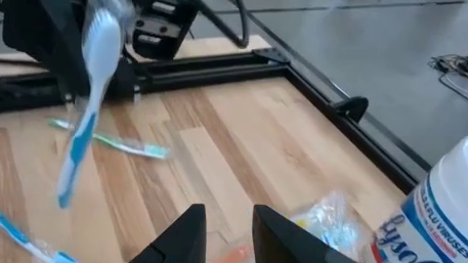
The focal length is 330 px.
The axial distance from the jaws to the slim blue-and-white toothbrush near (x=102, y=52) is 8.0 cm.
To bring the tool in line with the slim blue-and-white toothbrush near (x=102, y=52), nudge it left.
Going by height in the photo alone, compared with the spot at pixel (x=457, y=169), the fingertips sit lower.
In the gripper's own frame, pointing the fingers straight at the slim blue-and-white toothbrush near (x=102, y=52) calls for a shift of 5.8 cm to the left and 4.8 cm up.
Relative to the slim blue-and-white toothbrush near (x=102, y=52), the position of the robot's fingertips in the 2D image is lower.
